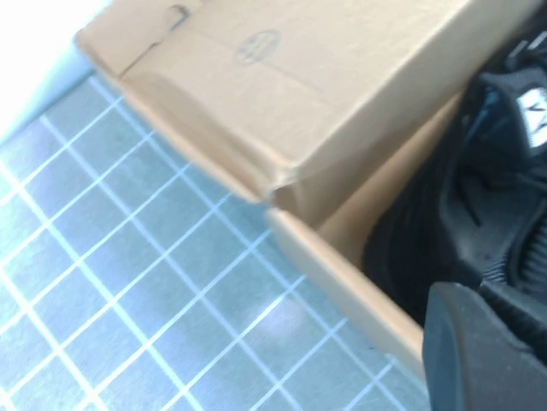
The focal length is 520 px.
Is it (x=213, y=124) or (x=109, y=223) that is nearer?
(x=213, y=124)

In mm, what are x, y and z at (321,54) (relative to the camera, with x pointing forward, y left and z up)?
(280, -28, 87)

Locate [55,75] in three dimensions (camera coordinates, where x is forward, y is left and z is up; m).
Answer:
(0.410, 0.169, 0.111)

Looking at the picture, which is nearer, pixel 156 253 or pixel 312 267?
pixel 312 267

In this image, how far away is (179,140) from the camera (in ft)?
0.88

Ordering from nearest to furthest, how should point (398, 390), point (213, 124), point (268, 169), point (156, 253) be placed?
point (268, 169) < point (213, 124) < point (398, 390) < point (156, 253)

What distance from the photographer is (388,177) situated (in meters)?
0.37

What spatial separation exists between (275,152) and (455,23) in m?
0.11

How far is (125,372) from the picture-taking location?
1.183ft

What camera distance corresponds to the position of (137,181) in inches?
15.64

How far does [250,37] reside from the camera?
32.1cm

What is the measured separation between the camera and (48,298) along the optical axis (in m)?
0.38

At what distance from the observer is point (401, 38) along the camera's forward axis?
0.26m

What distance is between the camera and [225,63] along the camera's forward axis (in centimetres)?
31.6

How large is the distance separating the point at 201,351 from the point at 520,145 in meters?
0.23

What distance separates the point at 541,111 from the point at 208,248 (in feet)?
0.74

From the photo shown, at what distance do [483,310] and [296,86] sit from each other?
20.1 centimetres

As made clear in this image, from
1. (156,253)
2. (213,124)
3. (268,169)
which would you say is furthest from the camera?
(156,253)

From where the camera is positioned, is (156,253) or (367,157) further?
(156,253)

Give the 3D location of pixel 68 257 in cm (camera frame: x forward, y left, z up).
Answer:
(38.9, 15.0, -3.0)

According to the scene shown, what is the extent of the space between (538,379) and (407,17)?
0.24 m

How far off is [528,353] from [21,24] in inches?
14.86

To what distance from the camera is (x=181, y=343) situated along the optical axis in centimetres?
36.0
